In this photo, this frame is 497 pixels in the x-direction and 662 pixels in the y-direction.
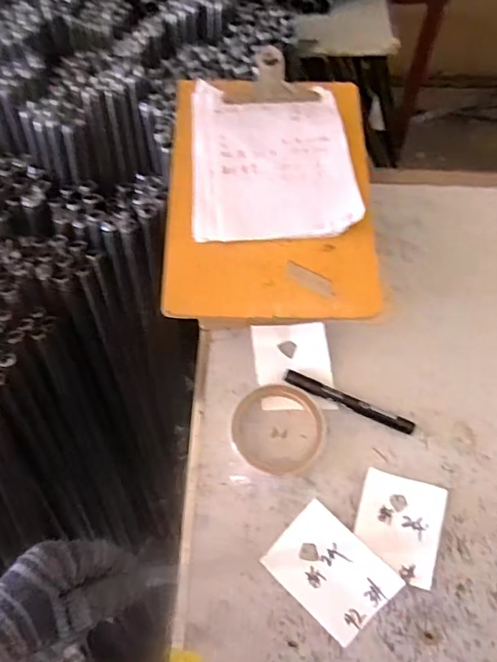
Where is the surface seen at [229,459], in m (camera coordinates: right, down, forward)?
(-0.019, 0.126, 0.495)

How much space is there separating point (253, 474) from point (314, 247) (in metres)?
0.225

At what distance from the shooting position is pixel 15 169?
2.435ft

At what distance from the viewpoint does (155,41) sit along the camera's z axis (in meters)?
0.732

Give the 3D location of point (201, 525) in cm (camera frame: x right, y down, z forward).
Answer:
(-4.5, 18.6, 47.4)

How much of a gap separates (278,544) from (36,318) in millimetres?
437

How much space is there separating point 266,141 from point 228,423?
0.285m

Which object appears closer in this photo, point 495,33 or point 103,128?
point 103,128

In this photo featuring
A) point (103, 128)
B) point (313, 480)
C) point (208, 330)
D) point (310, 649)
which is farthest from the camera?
point (103, 128)

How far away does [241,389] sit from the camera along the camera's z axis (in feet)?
1.751

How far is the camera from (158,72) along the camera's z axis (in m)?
0.745

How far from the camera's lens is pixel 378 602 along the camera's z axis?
442 mm

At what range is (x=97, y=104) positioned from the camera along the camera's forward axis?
0.704m

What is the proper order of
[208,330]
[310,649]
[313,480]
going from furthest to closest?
[208,330], [313,480], [310,649]

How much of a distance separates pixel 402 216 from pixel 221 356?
0.936 ft

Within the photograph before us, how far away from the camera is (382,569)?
1.491ft

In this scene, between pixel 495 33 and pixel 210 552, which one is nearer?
pixel 210 552

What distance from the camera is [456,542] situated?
46.9cm

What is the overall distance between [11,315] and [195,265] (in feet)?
1.116

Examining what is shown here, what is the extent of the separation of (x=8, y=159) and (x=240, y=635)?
26.88 inches

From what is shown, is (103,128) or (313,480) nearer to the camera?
(313,480)

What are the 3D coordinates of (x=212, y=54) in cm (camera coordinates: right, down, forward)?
(-4.9, -36.9, 72.8)

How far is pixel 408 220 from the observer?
0.638 m
